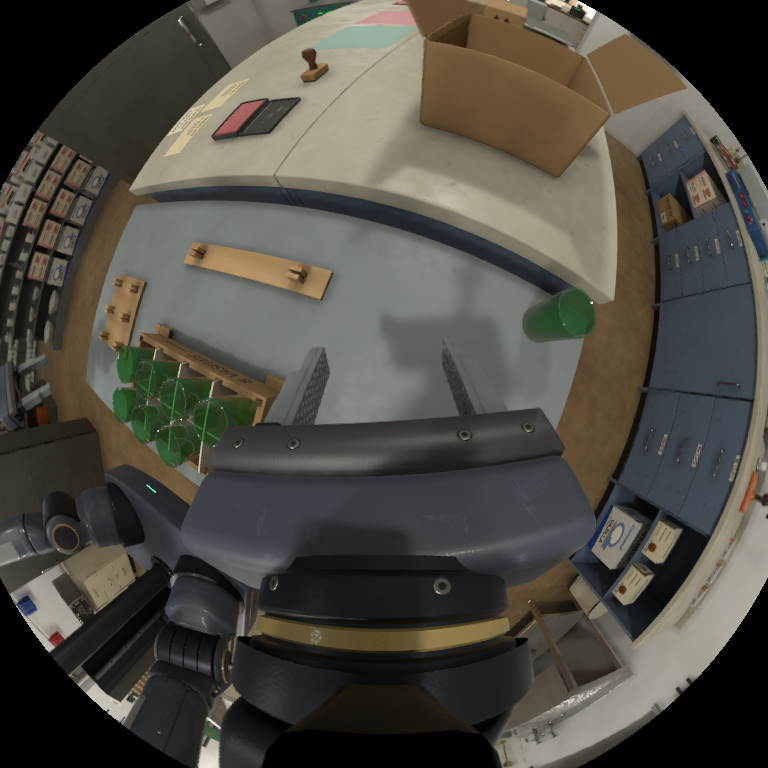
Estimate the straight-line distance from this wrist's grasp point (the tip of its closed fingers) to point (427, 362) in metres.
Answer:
0.155

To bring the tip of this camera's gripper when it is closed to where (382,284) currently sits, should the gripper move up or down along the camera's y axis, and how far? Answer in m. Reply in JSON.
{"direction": "up", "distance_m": 0.105}

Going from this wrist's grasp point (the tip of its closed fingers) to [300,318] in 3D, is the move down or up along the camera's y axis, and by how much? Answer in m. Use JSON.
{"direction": "up", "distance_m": 0.066}

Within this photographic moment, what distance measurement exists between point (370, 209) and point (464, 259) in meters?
0.152

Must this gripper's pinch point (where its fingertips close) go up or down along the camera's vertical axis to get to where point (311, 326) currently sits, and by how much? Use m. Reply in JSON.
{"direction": "up", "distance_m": 0.055}

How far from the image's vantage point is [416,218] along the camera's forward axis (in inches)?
11.81

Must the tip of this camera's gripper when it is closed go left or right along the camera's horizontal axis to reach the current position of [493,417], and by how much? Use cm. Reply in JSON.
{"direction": "right", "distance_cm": 3.4}

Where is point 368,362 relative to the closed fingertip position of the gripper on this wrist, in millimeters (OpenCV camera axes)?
(-19, -8, 150)

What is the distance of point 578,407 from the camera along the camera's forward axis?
3.661 ft

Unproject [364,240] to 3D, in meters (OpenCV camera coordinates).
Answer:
(-0.026, -0.188, 0.303)

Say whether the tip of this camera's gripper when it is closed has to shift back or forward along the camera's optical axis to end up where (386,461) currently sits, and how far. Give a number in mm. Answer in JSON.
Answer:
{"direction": "back", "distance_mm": 97}

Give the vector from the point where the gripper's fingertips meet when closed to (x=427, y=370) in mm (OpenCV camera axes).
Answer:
(52, 2, 146)

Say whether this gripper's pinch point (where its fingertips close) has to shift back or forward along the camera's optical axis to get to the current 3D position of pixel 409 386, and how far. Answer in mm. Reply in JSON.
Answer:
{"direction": "forward", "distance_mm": 149}

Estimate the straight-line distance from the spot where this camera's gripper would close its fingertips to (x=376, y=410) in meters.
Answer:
0.161

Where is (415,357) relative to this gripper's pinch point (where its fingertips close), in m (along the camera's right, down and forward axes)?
(0.038, -0.014, 0.146)

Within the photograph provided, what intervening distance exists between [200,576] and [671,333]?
220.4 centimetres

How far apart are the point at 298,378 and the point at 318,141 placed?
1.212 feet

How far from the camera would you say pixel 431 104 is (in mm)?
191

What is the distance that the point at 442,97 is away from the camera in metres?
0.173

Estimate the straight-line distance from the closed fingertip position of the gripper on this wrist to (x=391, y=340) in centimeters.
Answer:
15.1
